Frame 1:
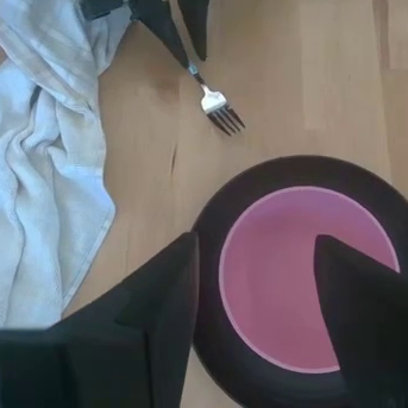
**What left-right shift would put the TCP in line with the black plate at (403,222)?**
right: 165 mm

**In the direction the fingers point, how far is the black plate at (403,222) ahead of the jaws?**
about 250 mm

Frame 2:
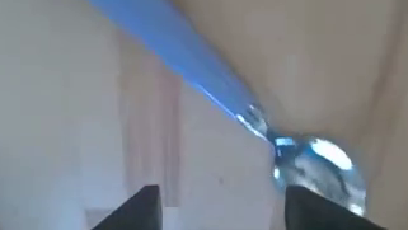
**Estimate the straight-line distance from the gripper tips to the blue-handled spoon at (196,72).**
about 65 mm

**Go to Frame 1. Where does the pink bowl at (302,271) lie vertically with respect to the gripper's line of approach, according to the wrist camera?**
down: 149 mm

